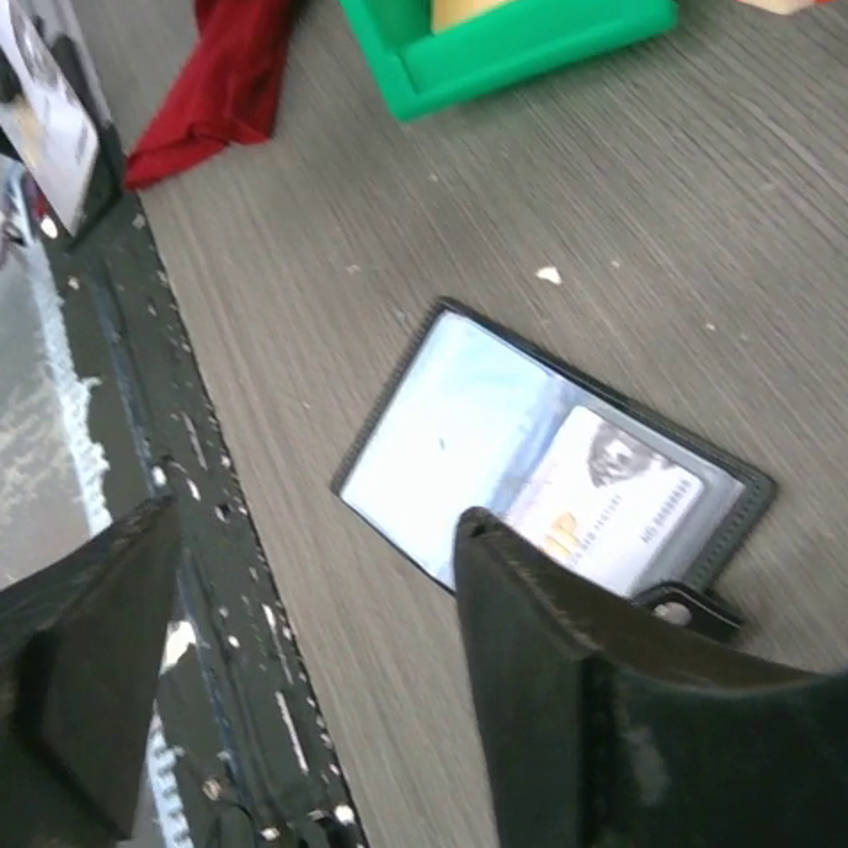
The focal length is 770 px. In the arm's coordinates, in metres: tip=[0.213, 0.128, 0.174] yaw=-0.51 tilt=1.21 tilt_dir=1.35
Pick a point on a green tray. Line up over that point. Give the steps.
Green tray: at (539, 31)
Where the gripper would land: (602, 566)
Offset right in the image ≈ 0.007 m, after correcting for the viewing angle (in raw pixels, the point is left of the landing spot)
Offset up in the image ≈ 0.198 m
Image right, in the arm's axes = (cos(yaw), sin(yaw)) = (cos(-0.51), sin(-0.51)) = (0.873, -0.488)
Image up, in the arm's axes = (-sin(yaw), cos(yaw)) = (0.488, 0.873)
Move = offset right × image right + offset up × image up = 0.007 × (0.873, -0.488) + 0.198 × (0.488, 0.873) = (0.103, 0.169) m
Target = tip + move = (0.213, 0.128) + (0.103, 0.169) = (0.316, 0.297) m
Length of the move = √(0.103² + 0.169²) = 0.198 m
Lined up already (within 0.02 m)? 0.198 ≥ 0.02, so no
